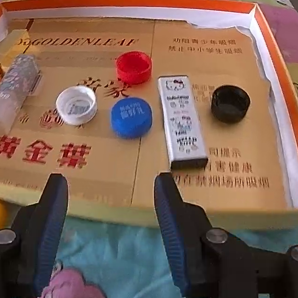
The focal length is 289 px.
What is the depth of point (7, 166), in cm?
19.9
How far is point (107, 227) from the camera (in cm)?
16.2
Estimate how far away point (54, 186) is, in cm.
10.8
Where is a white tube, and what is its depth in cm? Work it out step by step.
Pixel: (181, 128)
Opposite edges: (163, 125), (199, 120)
Size in the image = sqrt((199 - 163)^2 + (125 - 120)^2) = 36 px
Actual size: about 2.6 cm
Depth = focal length * actual size / size in the image = 289 * 2.6 / 36 = 20.9 cm
